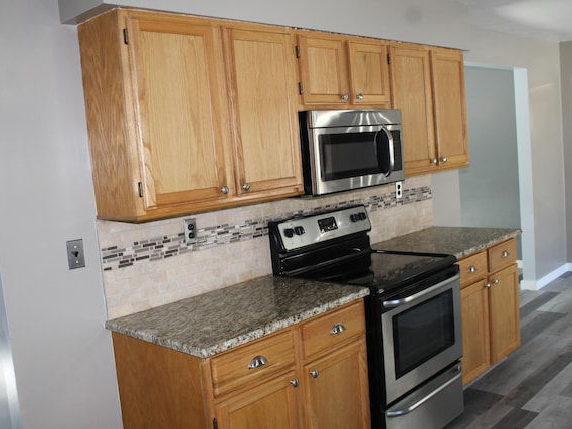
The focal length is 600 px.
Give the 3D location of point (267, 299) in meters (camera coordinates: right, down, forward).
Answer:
(-0.08, 0.36, 2.50)

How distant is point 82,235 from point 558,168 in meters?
5.21

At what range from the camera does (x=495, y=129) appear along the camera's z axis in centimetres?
638

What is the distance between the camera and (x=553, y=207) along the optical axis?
6.04m

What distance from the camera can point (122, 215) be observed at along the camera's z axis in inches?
87.3

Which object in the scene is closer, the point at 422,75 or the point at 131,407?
the point at 131,407

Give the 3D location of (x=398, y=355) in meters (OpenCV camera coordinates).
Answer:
(0.51, 0.63, 2.70)

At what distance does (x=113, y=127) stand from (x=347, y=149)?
47.4 inches

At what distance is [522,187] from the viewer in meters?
5.74

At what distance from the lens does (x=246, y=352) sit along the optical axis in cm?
209

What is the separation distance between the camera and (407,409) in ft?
9.04

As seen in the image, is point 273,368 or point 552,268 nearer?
point 273,368

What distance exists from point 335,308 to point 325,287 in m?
0.20

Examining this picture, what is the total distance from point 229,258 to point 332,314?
624 mm

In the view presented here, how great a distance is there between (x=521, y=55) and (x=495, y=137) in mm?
1192

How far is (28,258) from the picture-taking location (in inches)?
85.1

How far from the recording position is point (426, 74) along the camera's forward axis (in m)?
3.56

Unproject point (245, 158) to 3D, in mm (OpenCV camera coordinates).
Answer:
(-169, -236, 2499)

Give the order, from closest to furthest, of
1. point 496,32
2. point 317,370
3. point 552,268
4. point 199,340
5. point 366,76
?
point 199,340
point 317,370
point 366,76
point 496,32
point 552,268

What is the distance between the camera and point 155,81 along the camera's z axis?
218 cm

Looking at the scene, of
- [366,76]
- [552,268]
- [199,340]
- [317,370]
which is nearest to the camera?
[199,340]

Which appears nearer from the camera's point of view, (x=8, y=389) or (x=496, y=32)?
(x=8, y=389)

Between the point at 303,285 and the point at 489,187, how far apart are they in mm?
4328
